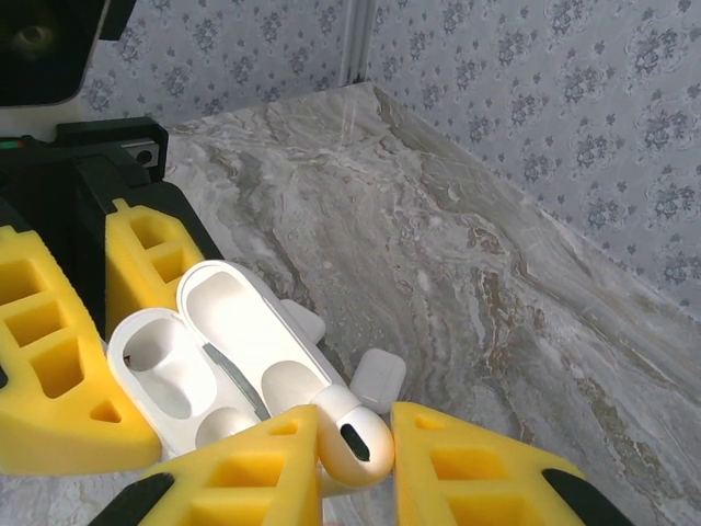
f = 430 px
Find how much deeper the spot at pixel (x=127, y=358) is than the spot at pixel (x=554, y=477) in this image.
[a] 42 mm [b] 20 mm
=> a
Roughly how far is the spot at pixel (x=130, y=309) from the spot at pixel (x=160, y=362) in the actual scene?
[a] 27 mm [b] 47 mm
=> a
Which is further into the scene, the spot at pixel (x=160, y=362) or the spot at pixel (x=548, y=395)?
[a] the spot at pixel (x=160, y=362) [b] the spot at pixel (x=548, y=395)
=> b
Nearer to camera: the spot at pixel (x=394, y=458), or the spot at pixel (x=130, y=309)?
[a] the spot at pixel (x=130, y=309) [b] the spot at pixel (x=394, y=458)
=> b
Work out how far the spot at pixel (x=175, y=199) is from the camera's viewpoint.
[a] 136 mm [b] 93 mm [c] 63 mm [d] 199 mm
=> a
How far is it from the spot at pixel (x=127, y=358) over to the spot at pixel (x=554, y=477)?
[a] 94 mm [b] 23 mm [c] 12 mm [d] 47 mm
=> a
